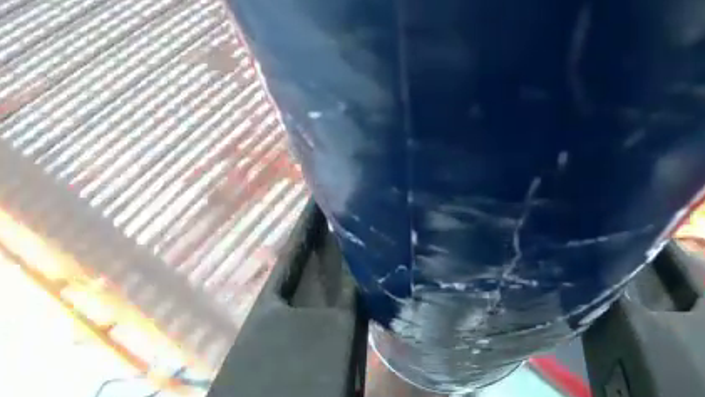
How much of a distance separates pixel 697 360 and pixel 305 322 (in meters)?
0.055

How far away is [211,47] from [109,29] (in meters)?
0.076

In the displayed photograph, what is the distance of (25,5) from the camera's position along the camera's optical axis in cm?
44.8

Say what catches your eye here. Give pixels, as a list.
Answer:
- dark blue chip can (558, 114)

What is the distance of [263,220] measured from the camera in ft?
1.266

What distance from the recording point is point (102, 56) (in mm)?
434

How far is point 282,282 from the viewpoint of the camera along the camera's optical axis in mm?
91

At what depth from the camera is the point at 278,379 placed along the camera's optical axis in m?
0.077

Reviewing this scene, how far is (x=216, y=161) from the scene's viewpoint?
40.2 centimetres

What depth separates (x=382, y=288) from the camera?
7.7 centimetres

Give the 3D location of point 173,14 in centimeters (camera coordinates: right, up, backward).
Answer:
(-13.7, 14.4, -45.4)

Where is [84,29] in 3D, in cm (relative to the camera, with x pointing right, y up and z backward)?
(-19.7, 12.7, -44.2)

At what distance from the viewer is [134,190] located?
398 mm

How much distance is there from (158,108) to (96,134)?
4.5cm
